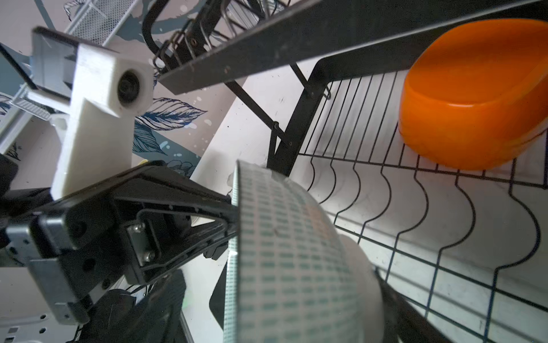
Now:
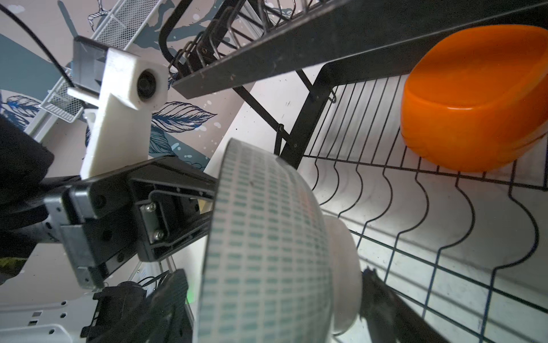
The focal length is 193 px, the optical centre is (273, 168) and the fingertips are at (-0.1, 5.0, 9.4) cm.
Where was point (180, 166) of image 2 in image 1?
[171, 178]
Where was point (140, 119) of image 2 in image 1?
[121, 127]
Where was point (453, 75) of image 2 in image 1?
[455, 71]
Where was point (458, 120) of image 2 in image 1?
[460, 118]
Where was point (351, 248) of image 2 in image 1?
[364, 261]
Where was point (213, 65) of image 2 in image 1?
[204, 56]
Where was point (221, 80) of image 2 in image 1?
[213, 73]
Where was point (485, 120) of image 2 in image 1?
[487, 117]
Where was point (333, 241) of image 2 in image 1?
[350, 258]
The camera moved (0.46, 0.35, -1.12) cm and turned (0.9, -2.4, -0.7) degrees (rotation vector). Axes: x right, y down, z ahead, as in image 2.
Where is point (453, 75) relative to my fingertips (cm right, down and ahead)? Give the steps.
Same point in image 1: (455, 71)
Lens distortion: small
With the camera's turn undone = (455, 71) rotated by (-0.9, 2.4, 0.7) degrees = (471, 73)
Disparity in x = 471 - 453 = 18 px
Pixels from centre = 471 - 273 = 198 px
Depth = (focal length × move right - pixels from centre × move ahead) / disparity = (193 × 0.46 - 198 × (-1.12)) / 18 = (88.78 - (-221.76)) / 18 = 310.54 / 18 = 17.3 cm
Right of the camera ≈ 16.2 cm
Down from the camera ≈ -7.8 cm
From the fingertips = (right, down, depth) - fingertips = (16.2, -7.8, 17.3) - (-0.1, 5.0, 9.4) = (16.3, -12.8, 7.9) cm
Would the fingertips close on that exact spot? no
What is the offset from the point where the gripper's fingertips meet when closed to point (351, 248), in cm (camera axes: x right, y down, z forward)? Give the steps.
Same point in image 1: (364, 261)
Lens distortion: small
With the camera's turn undone = (364, 261) rotated by (-0.9, 2.4, 0.7) degrees = (374, 268)
Disparity in x = 374 - 351 = 23 px
Pixels from centre = 374 - 273 = 101 px
Depth = (focal length × move right - pixels from centre × move ahead) / disparity = (193 × 0.46 - 101 × (-1.12)) / 23 = (88.78 - (-113.12)) / 23 = 201.9 / 23 = 8.8 cm
Right of the camera ≈ 3.6 cm
Down from the camera ≈ 3.4 cm
From the fingertips = (right, down, depth) - fingertips = (3.6, 3.4, 8.8) - (-0.1, 5.0, 9.4) = (3.7, -1.6, -0.6) cm
Would the fingertips close on that exact spot? maybe
